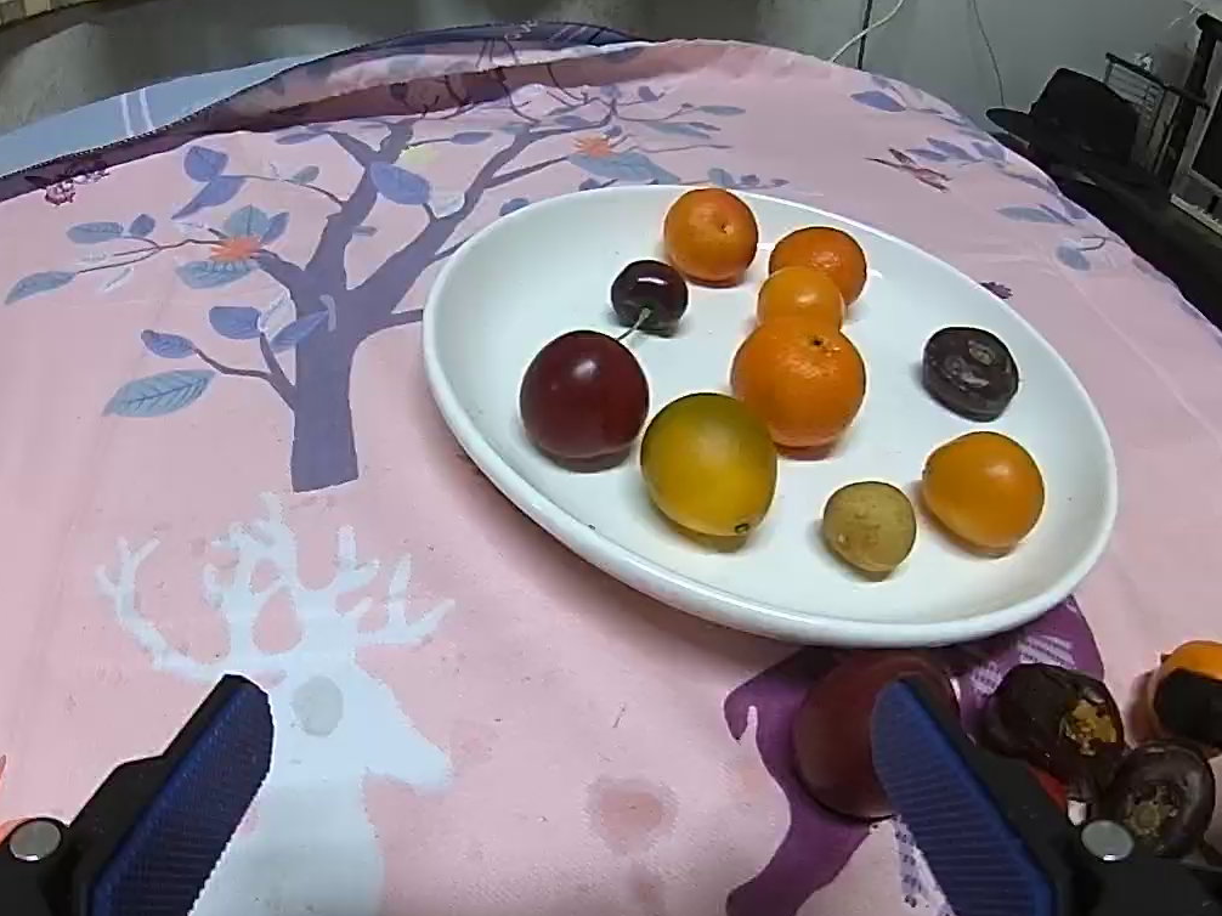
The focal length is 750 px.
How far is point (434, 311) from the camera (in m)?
0.238
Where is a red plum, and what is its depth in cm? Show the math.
Position in the image: (583, 399)
Edge pixels: (553, 462), (615, 338)
Apparent size = sqrt((615 - 553)^2 + (462 - 338)^2) = 139 px
Real size: about 4.1 cm
Distance from the camera = focal length * real size / apparent size = 750 * 4.1 / 139 = 22.1 cm
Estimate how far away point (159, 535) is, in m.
0.207
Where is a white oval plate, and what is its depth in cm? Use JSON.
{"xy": [507, 287], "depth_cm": 28.3}
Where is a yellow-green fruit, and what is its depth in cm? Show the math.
Position in the image: (708, 469)
Edge pixels: (657, 414), (763, 520)
Apparent size = sqrt((763 - 657)^2 + (520 - 414)^2) = 150 px
Real size: about 4.1 cm
Distance from the camera = focal length * real size / apparent size = 750 * 4.1 / 150 = 20.5 cm
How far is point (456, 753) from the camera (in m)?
0.171
